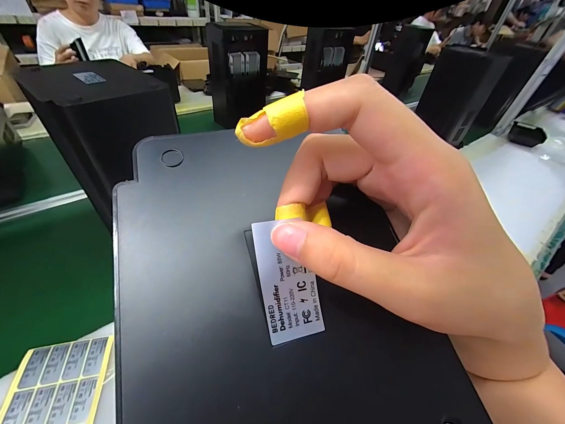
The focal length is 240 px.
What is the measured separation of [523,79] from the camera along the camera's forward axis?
110.1 centimetres

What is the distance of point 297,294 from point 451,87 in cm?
112.9

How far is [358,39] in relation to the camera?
184.5cm

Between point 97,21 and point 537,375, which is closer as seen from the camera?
point 537,375

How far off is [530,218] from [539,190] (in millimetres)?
116

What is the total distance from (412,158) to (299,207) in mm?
45

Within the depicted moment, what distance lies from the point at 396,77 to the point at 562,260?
1468 mm

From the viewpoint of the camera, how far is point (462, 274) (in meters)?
0.085

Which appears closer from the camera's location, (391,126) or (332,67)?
(391,126)

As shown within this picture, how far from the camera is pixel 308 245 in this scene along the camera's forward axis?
9.0 cm

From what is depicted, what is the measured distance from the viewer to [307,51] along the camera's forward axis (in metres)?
1.149

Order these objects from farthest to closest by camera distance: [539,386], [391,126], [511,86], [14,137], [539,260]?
[511,86]
[14,137]
[539,260]
[539,386]
[391,126]

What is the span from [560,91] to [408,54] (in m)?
0.829

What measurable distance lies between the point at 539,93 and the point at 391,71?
815 millimetres

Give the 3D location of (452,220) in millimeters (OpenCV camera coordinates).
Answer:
(58, 3, 82)

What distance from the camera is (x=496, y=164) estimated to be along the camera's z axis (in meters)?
0.988

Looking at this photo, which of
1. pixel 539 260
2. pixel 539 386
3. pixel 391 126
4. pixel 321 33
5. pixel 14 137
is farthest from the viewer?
pixel 321 33

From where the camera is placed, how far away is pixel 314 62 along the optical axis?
3.726 ft

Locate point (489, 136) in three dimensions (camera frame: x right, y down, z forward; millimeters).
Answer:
(1000, -364, 1164)

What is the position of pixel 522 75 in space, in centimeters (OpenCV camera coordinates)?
(110.1, -62.3, 110.2)

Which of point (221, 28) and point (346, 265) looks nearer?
point (346, 265)

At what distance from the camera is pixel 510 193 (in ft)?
2.978

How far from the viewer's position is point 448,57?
0.898m
